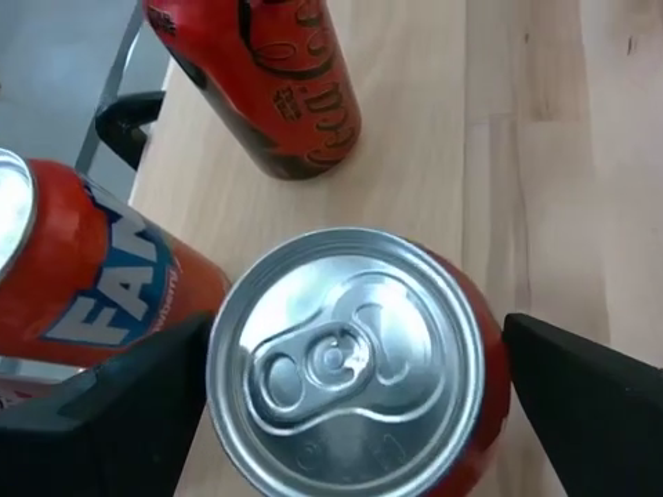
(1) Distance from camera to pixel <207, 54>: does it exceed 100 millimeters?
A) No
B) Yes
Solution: B
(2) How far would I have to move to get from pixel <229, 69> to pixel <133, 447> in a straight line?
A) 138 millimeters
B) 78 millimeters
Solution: A
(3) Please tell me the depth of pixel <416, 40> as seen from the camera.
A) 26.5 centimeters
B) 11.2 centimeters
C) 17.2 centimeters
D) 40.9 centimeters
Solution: A
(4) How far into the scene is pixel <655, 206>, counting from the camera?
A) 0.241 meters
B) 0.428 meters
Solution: A
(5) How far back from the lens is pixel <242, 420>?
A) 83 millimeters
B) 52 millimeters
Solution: A
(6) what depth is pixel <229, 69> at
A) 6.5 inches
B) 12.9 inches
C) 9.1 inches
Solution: A
